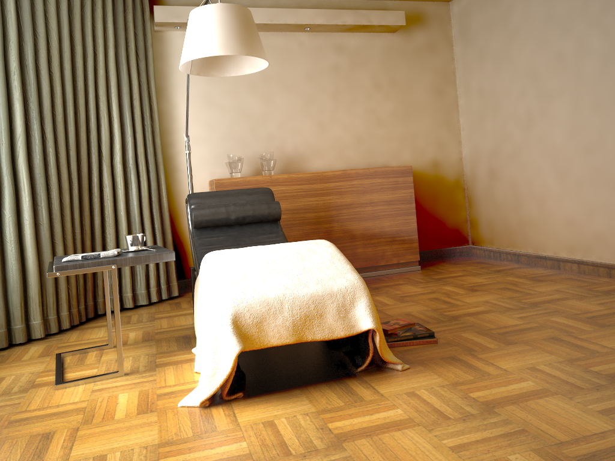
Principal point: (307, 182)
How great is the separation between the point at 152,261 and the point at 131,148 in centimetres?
167

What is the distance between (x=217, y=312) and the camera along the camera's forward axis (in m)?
1.98

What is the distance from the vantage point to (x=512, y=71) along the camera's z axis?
14.4 feet

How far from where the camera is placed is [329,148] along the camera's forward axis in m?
4.77

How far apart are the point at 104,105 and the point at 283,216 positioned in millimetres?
1540

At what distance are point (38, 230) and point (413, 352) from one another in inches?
90.3

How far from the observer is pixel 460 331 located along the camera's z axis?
261cm

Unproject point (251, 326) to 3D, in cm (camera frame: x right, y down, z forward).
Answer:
(-21, 53, 196)

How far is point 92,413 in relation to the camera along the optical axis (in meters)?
1.95

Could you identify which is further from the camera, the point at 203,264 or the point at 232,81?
the point at 232,81

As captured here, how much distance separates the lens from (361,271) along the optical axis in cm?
438

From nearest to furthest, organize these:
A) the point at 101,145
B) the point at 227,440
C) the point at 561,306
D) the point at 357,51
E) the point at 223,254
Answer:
the point at 227,440 → the point at 223,254 → the point at 561,306 → the point at 101,145 → the point at 357,51

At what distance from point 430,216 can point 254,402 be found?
3429mm

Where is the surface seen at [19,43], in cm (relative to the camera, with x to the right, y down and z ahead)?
(-174, -84, 321)

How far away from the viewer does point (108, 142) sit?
3743 millimetres

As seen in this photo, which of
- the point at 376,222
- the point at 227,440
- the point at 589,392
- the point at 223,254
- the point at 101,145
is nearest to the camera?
the point at 227,440

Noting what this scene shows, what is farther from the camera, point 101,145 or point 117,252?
point 101,145

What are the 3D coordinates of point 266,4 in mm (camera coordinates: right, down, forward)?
(-361, -1567, 4660)

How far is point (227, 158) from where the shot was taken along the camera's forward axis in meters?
4.22

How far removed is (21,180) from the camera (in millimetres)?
3102

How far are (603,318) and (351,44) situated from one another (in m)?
3.15

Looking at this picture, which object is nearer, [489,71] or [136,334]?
[136,334]

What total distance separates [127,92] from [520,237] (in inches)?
132
